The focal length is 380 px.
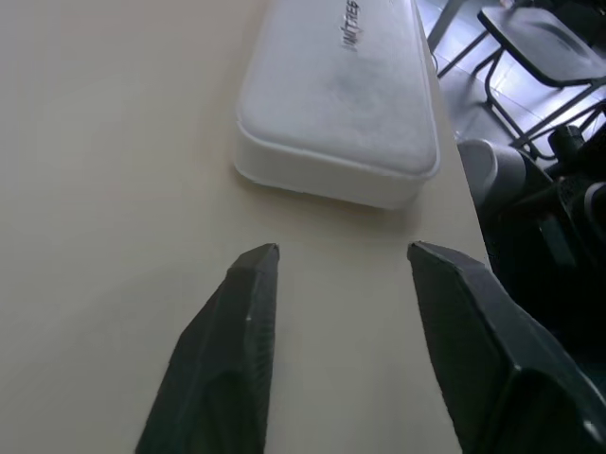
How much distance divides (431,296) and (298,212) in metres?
0.091

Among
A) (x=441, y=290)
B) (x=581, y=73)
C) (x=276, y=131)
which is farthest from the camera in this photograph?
(x=581, y=73)

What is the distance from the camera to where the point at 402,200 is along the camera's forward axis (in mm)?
163

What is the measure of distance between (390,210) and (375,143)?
4.3 centimetres

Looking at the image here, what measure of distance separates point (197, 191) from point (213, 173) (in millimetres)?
12

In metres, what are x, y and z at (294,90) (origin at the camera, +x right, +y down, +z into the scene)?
(-0.004, -0.058, 0.155)

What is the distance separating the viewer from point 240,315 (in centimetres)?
6.6

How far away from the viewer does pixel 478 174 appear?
0.383m

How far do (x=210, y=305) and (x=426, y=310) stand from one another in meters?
0.051

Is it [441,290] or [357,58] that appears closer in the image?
[441,290]

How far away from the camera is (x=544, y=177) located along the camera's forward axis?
1.201 feet

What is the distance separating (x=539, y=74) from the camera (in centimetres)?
97.0

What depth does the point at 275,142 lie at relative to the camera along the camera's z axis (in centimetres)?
14.2

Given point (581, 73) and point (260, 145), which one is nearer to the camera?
point (260, 145)

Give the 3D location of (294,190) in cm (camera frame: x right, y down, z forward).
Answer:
(-0.4, -1.7, 16.3)

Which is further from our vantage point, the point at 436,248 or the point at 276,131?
the point at 276,131

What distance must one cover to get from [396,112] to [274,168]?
6.1 cm

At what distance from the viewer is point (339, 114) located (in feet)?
0.505

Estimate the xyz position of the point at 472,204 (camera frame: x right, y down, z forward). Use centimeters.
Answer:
(9.2, -1.3, 20.2)

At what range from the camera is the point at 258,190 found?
168mm

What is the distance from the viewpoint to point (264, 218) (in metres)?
0.161

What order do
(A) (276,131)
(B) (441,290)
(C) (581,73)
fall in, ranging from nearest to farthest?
(B) (441,290) → (A) (276,131) → (C) (581,73)

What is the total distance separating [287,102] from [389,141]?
45 mm
